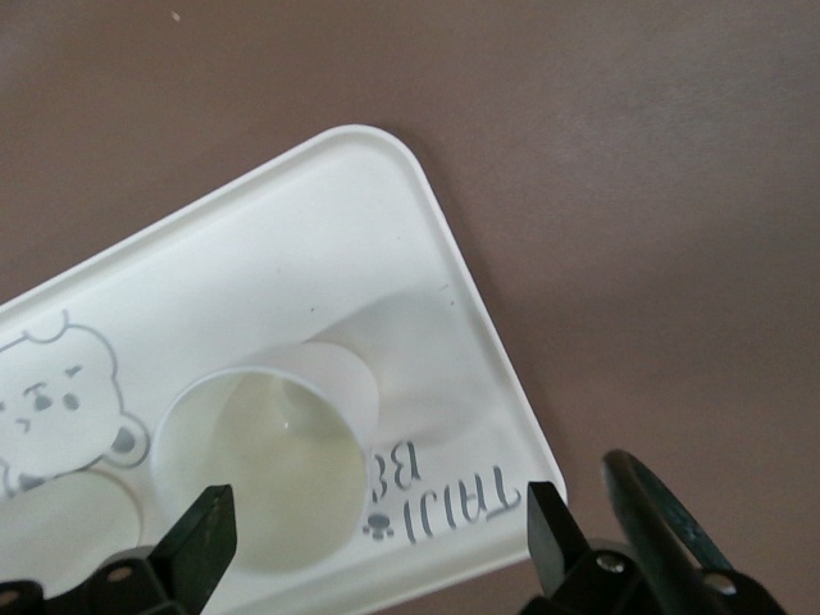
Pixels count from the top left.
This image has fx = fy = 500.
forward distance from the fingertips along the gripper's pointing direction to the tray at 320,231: 79 mm
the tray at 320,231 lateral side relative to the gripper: left
